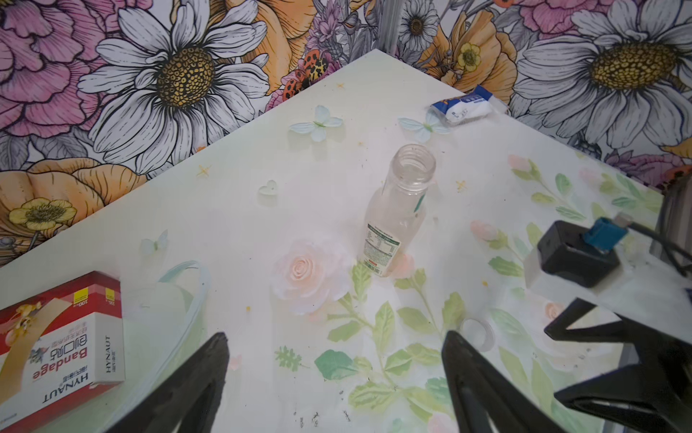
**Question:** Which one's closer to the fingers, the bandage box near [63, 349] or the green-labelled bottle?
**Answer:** the green-labelled bottle

